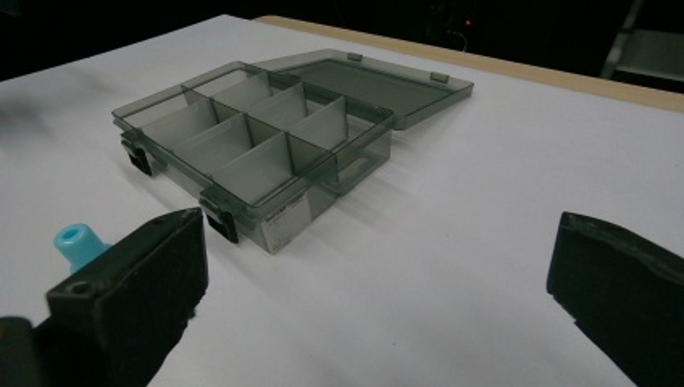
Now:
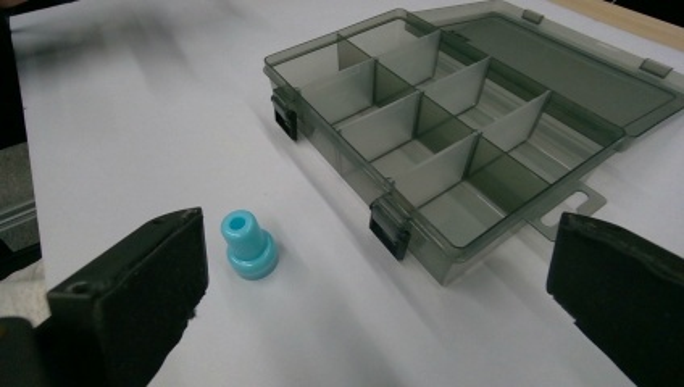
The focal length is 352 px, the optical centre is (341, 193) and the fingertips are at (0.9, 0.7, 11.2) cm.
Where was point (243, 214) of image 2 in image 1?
[77, 226]
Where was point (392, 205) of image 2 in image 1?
[212, 194]
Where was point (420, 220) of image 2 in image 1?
[231, 198]
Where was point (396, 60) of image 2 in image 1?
[226, 95]
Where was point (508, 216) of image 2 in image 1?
[299, 178]
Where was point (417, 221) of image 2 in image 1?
[229, 200]
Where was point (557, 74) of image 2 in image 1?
[366, 90]
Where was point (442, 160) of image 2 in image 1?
[258, 156]
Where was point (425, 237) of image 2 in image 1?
[241, 213]
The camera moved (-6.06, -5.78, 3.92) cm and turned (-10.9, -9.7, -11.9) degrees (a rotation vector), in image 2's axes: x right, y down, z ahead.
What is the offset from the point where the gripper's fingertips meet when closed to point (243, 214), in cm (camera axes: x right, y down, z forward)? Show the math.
Same point in image 1: (77, 226)
Lens distortion: small
Without the rotation = (77, 226) rotated by (10.9, 9.7, 11.9) degrees = (163, 115)
Shift in y = 115 - 214 = -99 px
Pixels from centre = 115 - 193 = -78 px
Depth = (focal length × move down - pixels from centre × move ahead) / shift = (352 × (-5.78) - (-78) × 3.92) / (-99) = (-2034.56 - (-305.76)) / (-99) = -1728.8 / (-99) = 17.5 cm
Right of the camera = (x - centre x) × depth / focal length = (243 - 341) × 17.5 / 352 = -4.9 cm
Down from the camera = (y - centre y) × depth / focal length = (214 - 193) × 17.5 / 352 = 1.0 cm
From the fingertips = (right, down, depth) - fingertips = (-4.9, 1.0, 17.5) - (0.9, 0.7, 11.2) = (-5.8, 0.3, 6.3) cm
Would closing now pinch that exact spot? no
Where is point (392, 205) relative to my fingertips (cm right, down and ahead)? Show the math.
Same point in image 1: (212, 194)
Lens distortion: small
Without the rotation = (212, 194) rotated by (10.9, 9.7, 11.9) degrees = (283, 108)
Shift in x = 283 - 392 = -109 px
Pixels from centre = 283 - 341 = -58 px
Depth = (focal length × move right - pixels from centre × move ahead) / shift = (352 × (-6.06) - (-58) × 3.92) / (-109) = (-2133.12 - (-227.36)) / (-109) = -1905.76 / (-109) = 17.5 cm
Right of the camera = (x - centre x) × depth / focal length = (392 - 341) × 17.5 / 352 = 2.5 cm
Down from the camera = (y - centre y) × depth / focal length = (205 - 193) × 17.5 / 352 = 0.6 cm
From the fingertips = (right, down, depth) - fingertips = (2.5, 0.6, 17.5) - (0.9, 0.7, 11.2) = (1.6, -0.1, 6.3) cm
Would closing now pinch that exact spot? no
